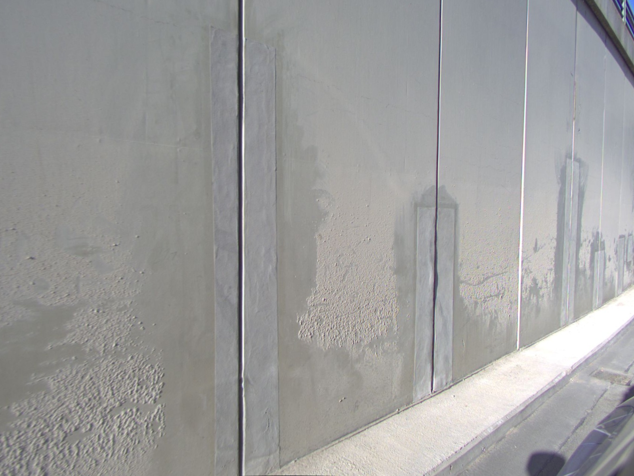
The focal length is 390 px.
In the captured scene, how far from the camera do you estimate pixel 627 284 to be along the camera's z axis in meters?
9.65

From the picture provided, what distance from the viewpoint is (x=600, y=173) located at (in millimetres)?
7352

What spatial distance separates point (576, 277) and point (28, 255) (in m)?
7.21

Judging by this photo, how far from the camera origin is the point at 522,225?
15.9 ft

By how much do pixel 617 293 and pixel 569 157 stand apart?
4.60 meters

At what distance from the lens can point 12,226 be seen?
4.44 feet

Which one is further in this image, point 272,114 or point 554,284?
point 554,284

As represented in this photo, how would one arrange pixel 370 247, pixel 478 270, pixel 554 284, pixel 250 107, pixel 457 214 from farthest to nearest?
pixel 554 284 → pixel 478 270 → pixel 457 214 → pixel 370 247 → pixel 250 107

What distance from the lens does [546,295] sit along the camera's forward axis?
5.45m

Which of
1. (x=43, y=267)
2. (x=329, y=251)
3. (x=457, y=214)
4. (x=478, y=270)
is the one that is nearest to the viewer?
(x=43, y=267)

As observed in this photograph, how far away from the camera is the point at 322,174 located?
8.12 ft

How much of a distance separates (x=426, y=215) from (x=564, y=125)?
3.77m

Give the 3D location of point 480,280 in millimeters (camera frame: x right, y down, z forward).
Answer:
(1633, 406, 4086)

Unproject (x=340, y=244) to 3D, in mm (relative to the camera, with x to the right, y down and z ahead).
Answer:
(151, 39, 2608)

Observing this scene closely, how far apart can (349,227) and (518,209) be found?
2.99 metres

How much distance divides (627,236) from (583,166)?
4288mm

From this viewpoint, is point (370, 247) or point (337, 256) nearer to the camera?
point (337, 256)

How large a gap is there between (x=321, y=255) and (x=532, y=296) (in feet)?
12.5

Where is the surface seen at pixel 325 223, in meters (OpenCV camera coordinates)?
(0.05, -0.09, 2.49)

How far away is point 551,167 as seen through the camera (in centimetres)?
538

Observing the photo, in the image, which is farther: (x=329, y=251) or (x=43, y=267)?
(x=329, y=251)

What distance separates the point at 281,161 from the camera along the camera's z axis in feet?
7.16

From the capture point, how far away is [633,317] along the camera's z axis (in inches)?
270
